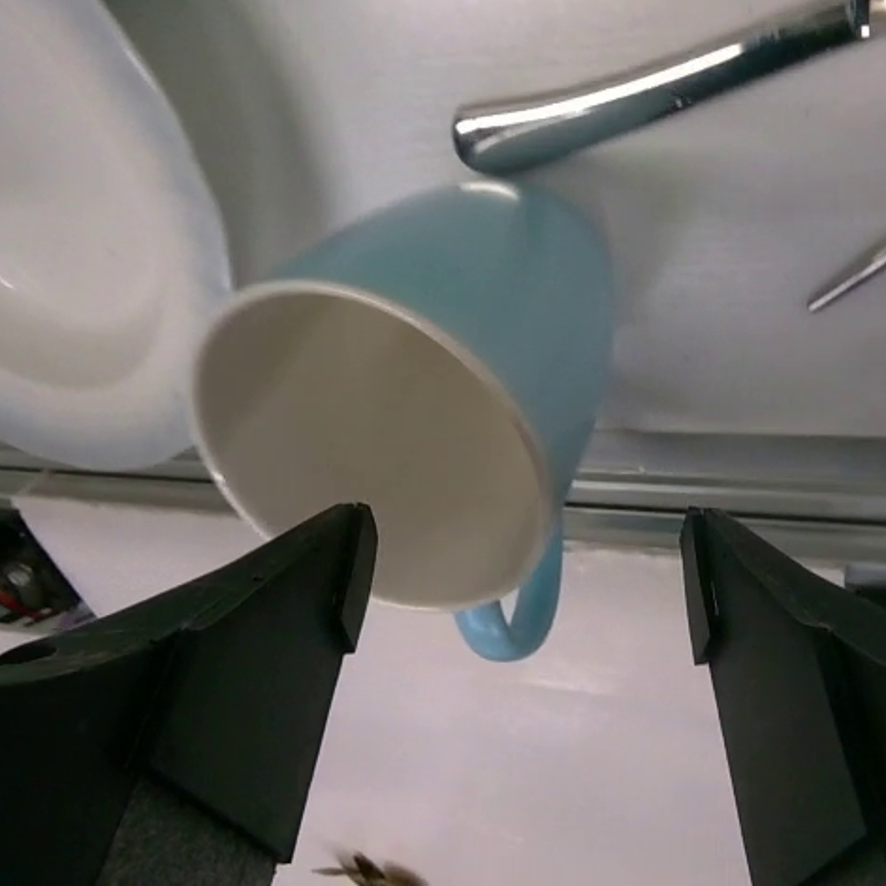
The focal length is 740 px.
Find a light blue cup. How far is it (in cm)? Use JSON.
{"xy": [414, 373], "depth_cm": 20.6}
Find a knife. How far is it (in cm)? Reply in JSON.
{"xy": [503, 134], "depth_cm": 20.6}
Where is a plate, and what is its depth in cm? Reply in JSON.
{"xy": [83, 256], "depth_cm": 28.1}
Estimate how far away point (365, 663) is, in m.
0.373
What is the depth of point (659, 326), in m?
0.228
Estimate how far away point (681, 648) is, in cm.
29.6
